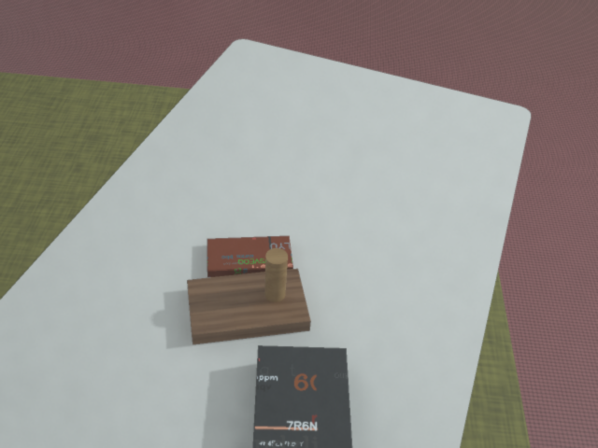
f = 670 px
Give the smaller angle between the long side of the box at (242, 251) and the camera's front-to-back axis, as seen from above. 81°
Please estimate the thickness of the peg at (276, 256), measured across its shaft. 1.6 centimetres
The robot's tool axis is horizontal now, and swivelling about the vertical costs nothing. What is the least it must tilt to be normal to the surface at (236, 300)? 90°
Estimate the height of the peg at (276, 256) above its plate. 4.2 centimetres
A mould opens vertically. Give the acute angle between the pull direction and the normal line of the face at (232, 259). 0°
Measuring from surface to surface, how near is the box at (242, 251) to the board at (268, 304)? 0.4 centimetres
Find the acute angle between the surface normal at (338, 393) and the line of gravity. 0°
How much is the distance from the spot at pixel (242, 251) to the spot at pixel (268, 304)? 6.0 centimetres
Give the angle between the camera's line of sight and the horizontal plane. 45°
